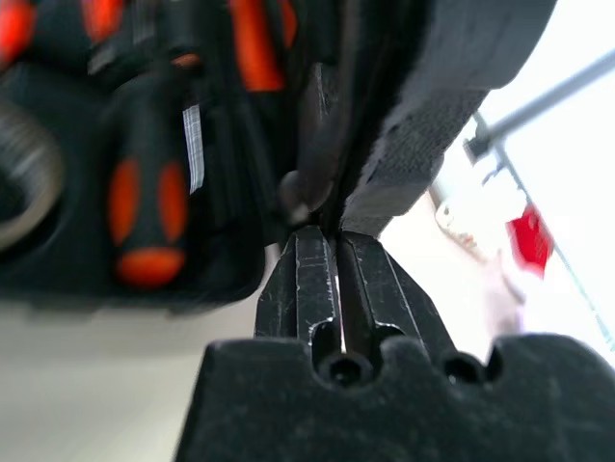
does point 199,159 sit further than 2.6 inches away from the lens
Yes.
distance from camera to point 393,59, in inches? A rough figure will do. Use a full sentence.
Point 393,59 appears at a camera distance of 3 inches.
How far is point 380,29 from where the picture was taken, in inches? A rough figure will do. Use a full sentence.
The distance between the lens and point 380,29 is 3 inches.
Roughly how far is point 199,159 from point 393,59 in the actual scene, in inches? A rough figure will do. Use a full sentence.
The estimated distance from point 393,59 to point 199,159 is 4 inches.
